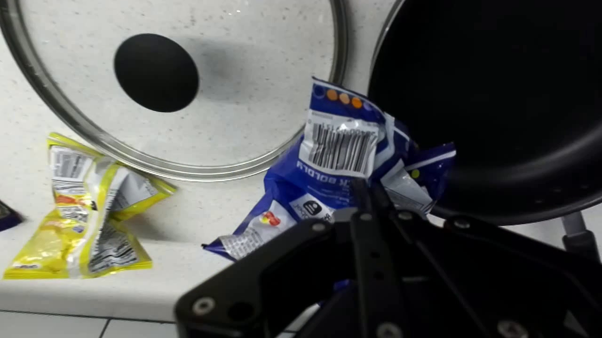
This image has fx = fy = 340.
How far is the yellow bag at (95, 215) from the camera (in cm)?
32.4
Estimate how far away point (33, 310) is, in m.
0.55
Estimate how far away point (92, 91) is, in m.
0.32
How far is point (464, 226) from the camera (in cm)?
11.8
